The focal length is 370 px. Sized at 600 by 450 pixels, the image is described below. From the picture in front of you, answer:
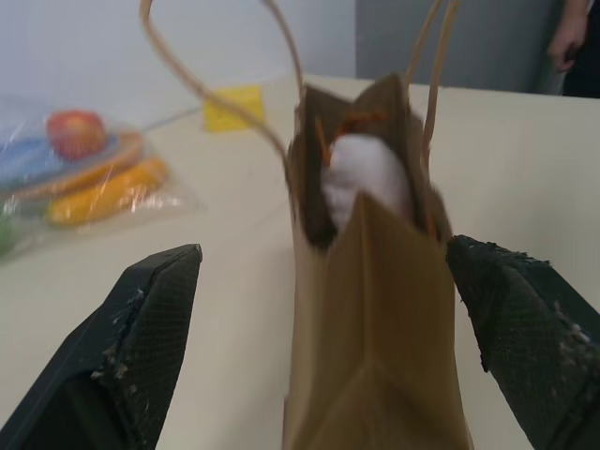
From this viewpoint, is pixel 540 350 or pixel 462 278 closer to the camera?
pixel 540 350

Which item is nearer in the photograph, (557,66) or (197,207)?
(197,207)

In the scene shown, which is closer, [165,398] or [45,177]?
[165,398]

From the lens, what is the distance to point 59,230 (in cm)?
39.1

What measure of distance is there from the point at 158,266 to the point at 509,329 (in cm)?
7.3

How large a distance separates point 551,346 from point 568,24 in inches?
44.61

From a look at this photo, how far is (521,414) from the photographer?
2.86 inches

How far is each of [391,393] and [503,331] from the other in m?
0.050

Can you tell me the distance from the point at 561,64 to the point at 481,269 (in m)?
1.102

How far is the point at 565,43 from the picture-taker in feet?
2.913

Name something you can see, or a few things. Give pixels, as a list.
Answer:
- white plush toy (368,179)

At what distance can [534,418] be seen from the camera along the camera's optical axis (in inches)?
2.71

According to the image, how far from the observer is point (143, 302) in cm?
6.7

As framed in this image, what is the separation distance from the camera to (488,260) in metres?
0.081

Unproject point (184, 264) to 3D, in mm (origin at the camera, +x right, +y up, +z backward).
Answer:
(-27, -9, -87)

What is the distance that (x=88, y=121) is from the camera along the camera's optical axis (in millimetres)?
486

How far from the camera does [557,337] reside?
0.062m

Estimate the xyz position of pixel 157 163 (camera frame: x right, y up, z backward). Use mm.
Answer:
(-185, 82, -476)
